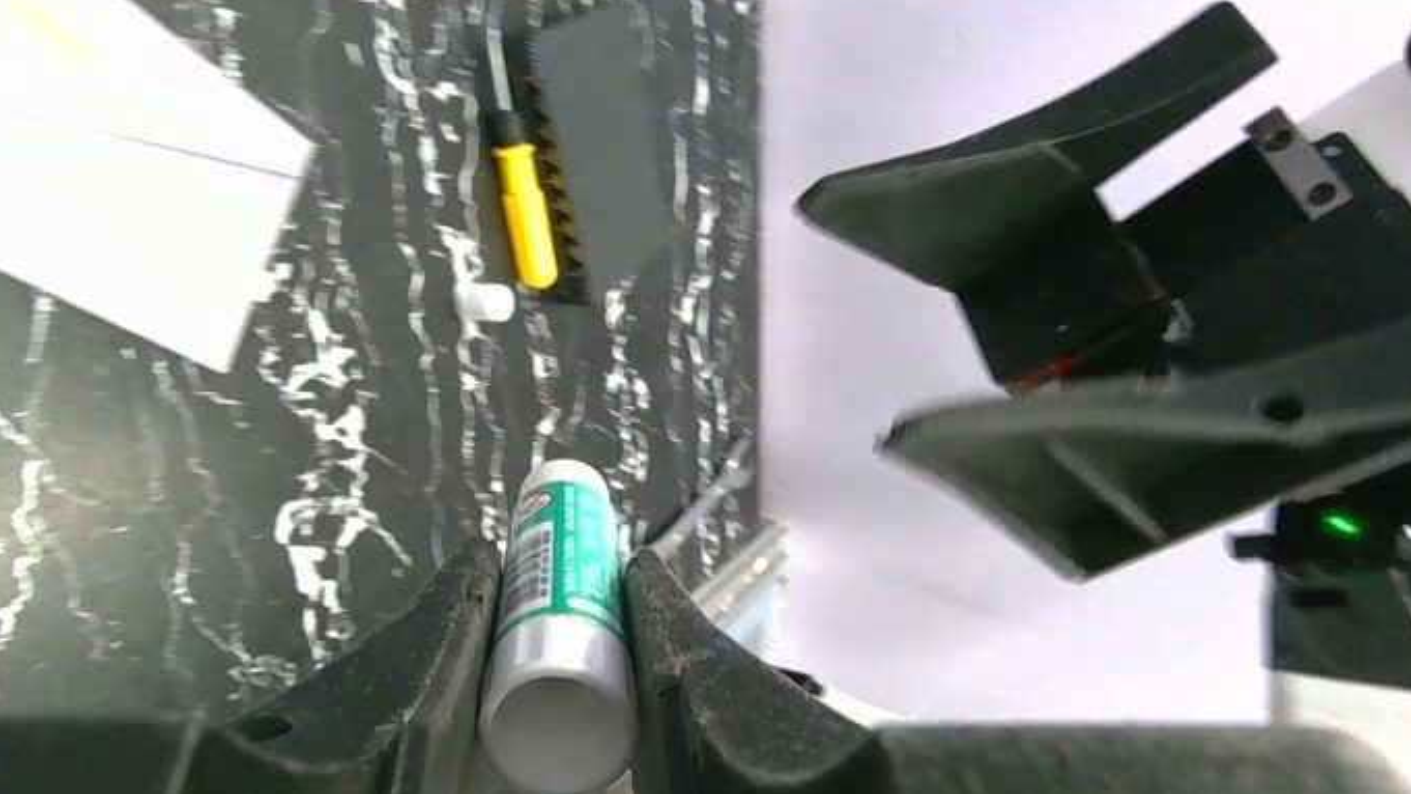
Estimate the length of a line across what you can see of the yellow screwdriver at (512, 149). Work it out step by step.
True span: about 13.6 cm
Edge pixels: (489, 41), (543, 288)
Span in pixels = sqrt((543 - 489)^2 + (288 - 41)^2) = 253 px
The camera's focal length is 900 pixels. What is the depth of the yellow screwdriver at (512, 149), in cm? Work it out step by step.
Distance from the camera = focal length * true span / span in pixels = 900 * 13.6 / 253 = 48.4 cm
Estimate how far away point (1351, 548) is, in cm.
27.3
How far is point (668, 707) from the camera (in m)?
0.08
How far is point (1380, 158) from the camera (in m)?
0.22
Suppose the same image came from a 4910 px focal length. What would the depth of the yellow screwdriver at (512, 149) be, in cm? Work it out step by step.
Distance from the camera = focal length * true span / span in pixels = 4910 * 13.6 / 253 = 263.9 cm
